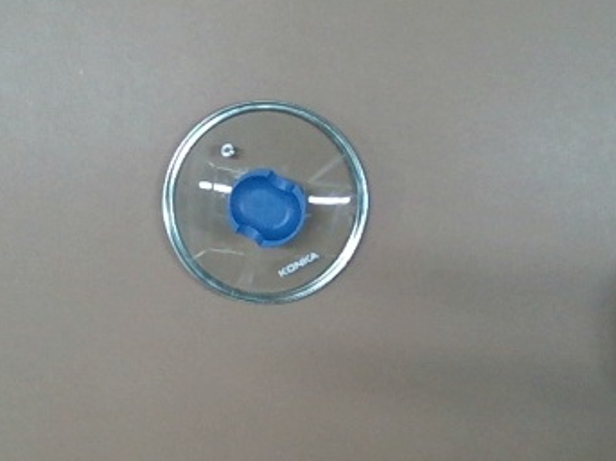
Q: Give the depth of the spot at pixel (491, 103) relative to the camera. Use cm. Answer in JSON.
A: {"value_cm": 60.5}
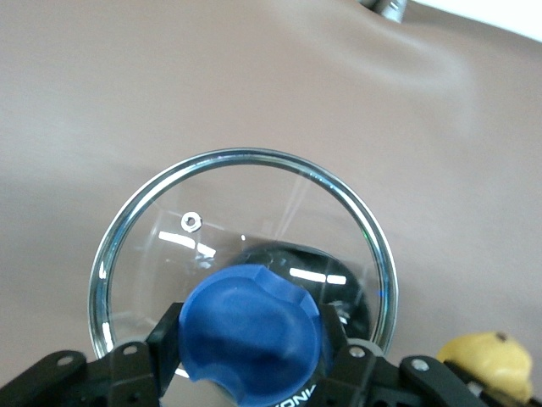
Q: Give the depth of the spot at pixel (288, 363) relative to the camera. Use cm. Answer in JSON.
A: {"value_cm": 13.1}
